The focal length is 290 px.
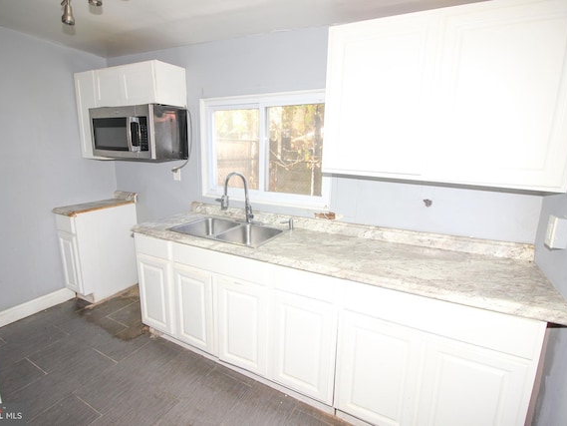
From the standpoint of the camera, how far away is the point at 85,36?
222 centimetres

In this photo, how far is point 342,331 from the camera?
1.48m

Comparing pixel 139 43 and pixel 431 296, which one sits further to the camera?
pixel 139 43

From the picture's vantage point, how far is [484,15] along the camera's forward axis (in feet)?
4.10

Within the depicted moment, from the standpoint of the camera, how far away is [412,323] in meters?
1.32

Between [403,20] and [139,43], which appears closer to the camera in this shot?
[403,20]

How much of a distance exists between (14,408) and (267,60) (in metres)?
2.54

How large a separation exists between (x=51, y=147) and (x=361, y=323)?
2.93 meters

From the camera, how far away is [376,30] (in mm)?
1451

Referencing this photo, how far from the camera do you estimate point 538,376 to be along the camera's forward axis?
1364mm

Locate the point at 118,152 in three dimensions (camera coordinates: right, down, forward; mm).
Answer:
(-1382, -507, 2349)

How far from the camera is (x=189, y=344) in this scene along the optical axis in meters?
2.08

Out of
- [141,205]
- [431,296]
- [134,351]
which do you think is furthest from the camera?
[141,205]

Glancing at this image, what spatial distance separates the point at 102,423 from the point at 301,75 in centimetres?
244

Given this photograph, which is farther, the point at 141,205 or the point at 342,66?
the point at 141,205

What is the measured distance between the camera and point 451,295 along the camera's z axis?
122cm

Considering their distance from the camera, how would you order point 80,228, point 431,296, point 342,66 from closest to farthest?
point 431,296 < point 342,66 < point 80,228

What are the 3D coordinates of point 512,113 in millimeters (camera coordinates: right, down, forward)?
(997, -433, 1270)

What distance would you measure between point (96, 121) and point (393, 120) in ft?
7.96

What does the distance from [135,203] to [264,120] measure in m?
1.67

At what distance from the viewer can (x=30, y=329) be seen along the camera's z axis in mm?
2287

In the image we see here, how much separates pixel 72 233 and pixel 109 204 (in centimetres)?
43

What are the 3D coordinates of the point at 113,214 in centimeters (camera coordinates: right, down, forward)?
(-165, 2, 273)
